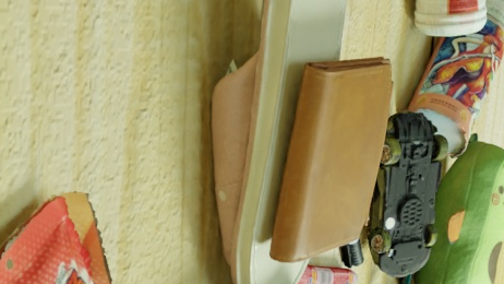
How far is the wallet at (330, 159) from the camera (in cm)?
68.1
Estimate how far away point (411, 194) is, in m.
0.923
